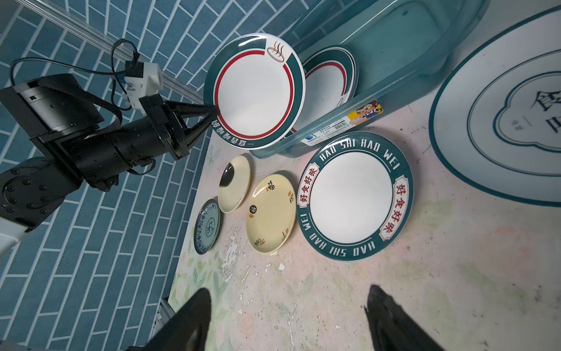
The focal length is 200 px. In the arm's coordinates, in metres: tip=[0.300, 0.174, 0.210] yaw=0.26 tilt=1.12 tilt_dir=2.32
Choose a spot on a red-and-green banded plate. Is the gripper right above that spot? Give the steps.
Red-and-green banded plate: at (256, 81)
Going straight down, the gripper lands at: (407, 290)
Error right in the picture ≈ -0.128 m
Error up in the picture ≈ 0.301 m
Picture right, in the arm's axes = (cos(yaw), sin(yaw)) = (cos(0.26), sin(0.26)) = (0.966, 0.257)
Picture up, in the arm's axes = (-sin(yaw), cos(yaw)) = (-0.257, 0.966)
Move = error right × picture right + error up × picture up = -0.128 × (0.966, 0.257) + 0.301 × (-0.257, 0.966) = (-0.201, 0.258) m
Goal = tip + move = (0.300, 0.174) + (-0.201, 0.258) = (0.099, 0.432) m
Length of the move = √((-0.201)² + 0.258²) = 0.327 m
Lined up (within 0.02 m)? 0.327 ≥ 0.02, so no
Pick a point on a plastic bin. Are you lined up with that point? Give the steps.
Plastic bin: at (402, 37)
Going straight down, the gripper lands at: (407, 290)
Error right in the picture ≈ 0.077 m, after correcting for the viewing angle (in raw pixels, the point is left of the landing spot)
Error up in the picture ≈ 0.343 m
Picture right, in the arm's axes = (cos(yaw), sin(yaw)) = (cos(0.26), sin(0.26)) = (0.966, 0.257)
Picture up, in the arm's axes = (-sin(yaw), cos(yaw)) = (-0.257, 0.966)
Move = error right × picture right + error up × picture up = 0.077 × (0.966, 0.257) + 0.343 × (-0.257, 0.966) = (-0.014, 0.351) m
Goal = tip + move = (0.300, 0.174) + (-0.014, 0.351) = (0.286, 0.525) m
Length of the move = √((-0.014)² + 0.351²) = 0.351 m
Lined up (within 0.02 m)? 0.351 ≥ 0.02, so no
